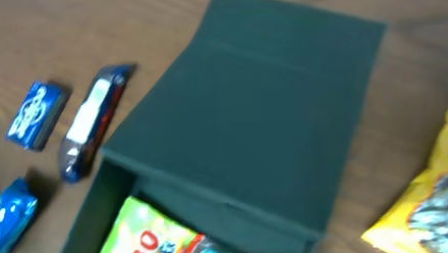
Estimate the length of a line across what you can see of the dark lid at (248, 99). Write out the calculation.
Actual size ≈ 19.9 cm
Endpoints: (164, 73), (352, 132)
Apparent size = √((352 − 164)² + (132 − 73)²) = 197 px
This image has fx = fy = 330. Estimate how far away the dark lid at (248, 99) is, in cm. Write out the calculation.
Distance = focal length × actual size ÷ apparent size = 330 × 19.9 ÷ 197 = 33.3 cm
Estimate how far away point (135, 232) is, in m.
0.34
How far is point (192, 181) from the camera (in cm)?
26.8
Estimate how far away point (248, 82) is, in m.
0.34
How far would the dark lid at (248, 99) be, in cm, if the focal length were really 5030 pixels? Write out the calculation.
Distance = focal length × actual size ÷ apparent size = 5030 × 19.9 ÷ 197 = 508.1 cm
